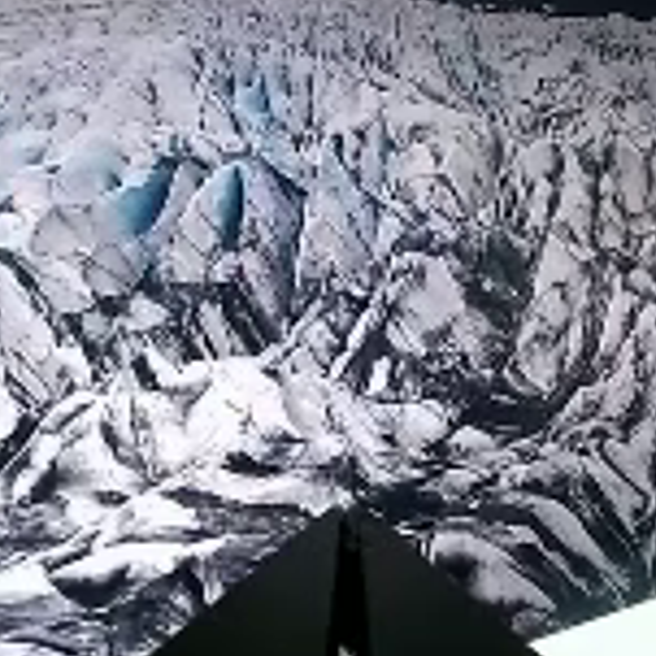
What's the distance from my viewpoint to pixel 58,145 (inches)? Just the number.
22.4
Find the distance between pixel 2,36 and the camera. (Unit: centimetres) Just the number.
57.6
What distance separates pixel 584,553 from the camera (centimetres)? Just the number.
61.1
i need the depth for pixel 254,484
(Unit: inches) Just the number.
21.6
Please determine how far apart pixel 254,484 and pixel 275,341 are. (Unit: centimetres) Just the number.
8.3
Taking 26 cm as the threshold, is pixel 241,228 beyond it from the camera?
Yes.
